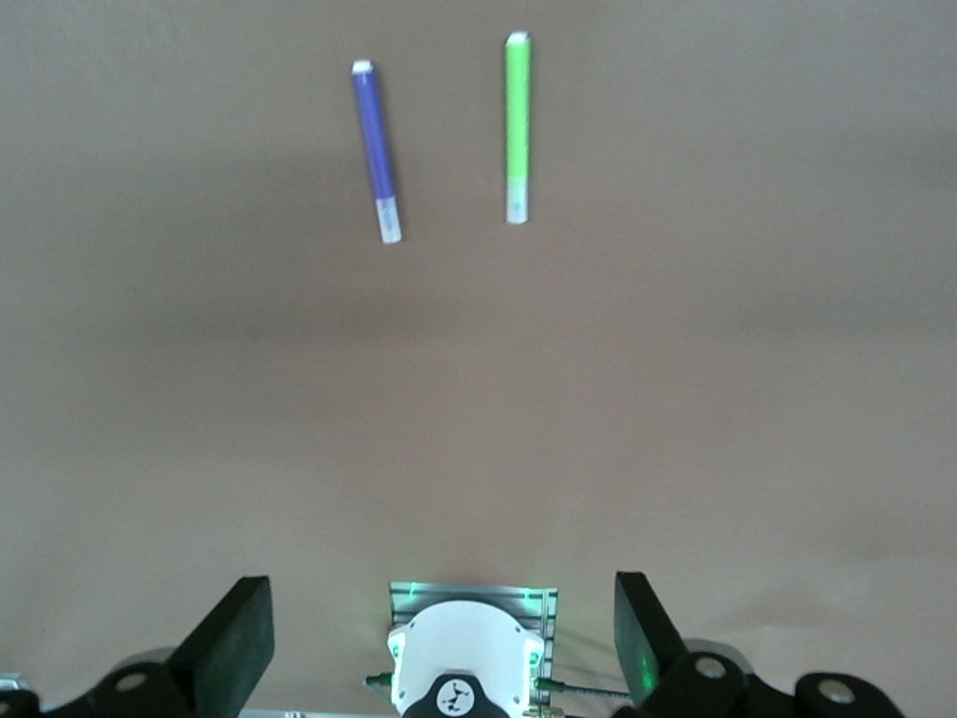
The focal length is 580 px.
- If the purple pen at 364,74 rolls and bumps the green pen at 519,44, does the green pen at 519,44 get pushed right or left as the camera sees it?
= right
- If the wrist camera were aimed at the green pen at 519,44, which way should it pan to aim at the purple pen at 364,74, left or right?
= left
